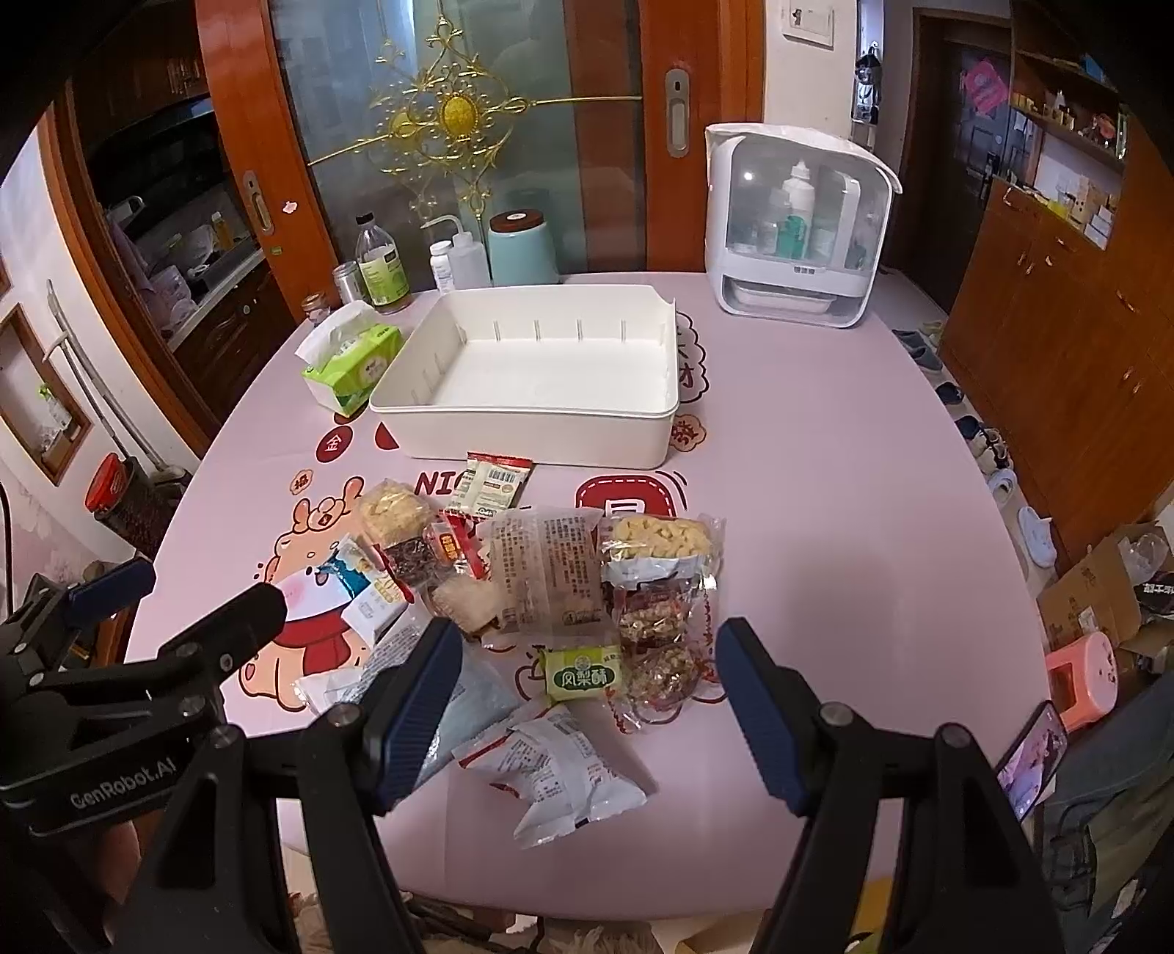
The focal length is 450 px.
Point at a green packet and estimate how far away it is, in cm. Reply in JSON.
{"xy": [588, 671], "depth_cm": 32.5}
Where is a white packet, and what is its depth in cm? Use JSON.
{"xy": [536, 753], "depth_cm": 26.1}
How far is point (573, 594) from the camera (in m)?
0.339
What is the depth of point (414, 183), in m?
0.611
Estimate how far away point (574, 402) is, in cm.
52.4
